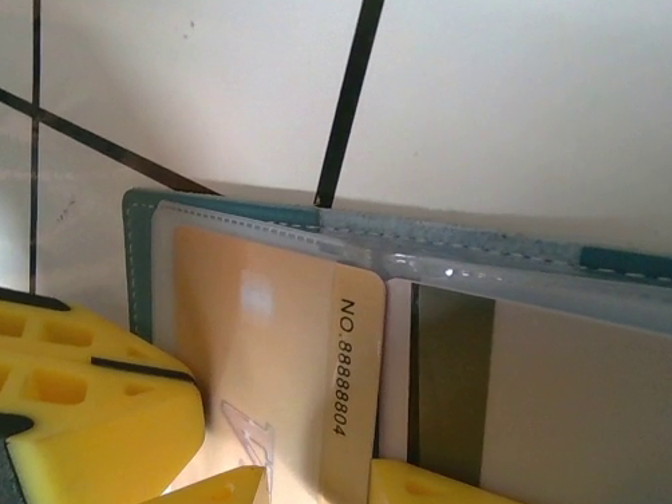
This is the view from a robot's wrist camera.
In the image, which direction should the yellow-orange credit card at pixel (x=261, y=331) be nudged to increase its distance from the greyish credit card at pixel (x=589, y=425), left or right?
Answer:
left
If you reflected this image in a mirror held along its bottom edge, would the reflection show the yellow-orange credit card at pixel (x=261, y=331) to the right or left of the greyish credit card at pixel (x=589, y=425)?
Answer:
left
